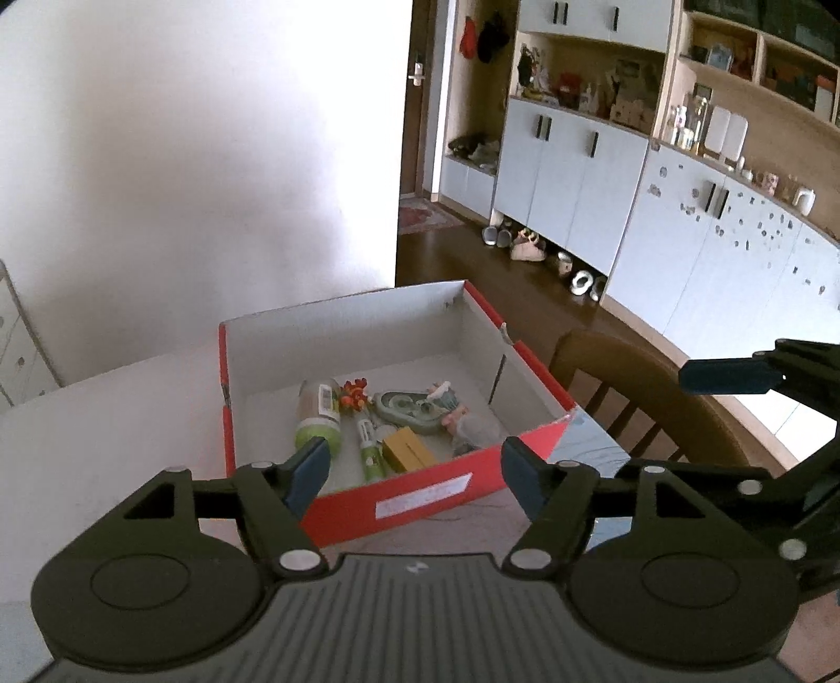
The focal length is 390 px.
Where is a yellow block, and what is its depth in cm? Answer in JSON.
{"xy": [407, 449], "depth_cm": 33.7}
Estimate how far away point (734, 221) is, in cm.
114.3
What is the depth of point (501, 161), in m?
2.17
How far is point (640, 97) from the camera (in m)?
1.45
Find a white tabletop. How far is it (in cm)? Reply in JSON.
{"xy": [105, 431], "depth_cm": 34.4}
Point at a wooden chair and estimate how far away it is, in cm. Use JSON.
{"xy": [620, 389], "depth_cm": 50.4}
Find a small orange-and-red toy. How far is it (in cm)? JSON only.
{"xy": [353, 395], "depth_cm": 38.9}
